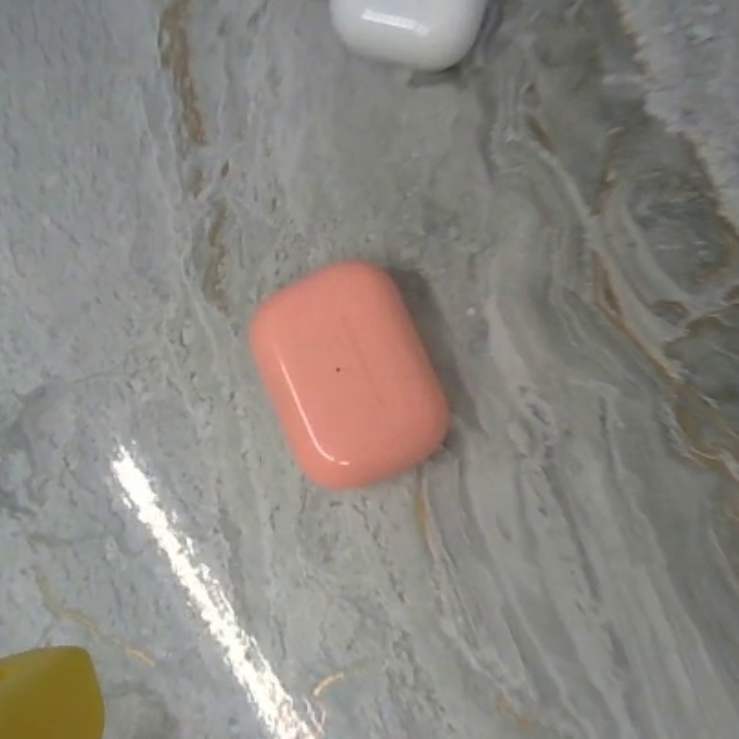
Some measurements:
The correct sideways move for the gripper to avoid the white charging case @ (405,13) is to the right.
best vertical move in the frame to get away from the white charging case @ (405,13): down
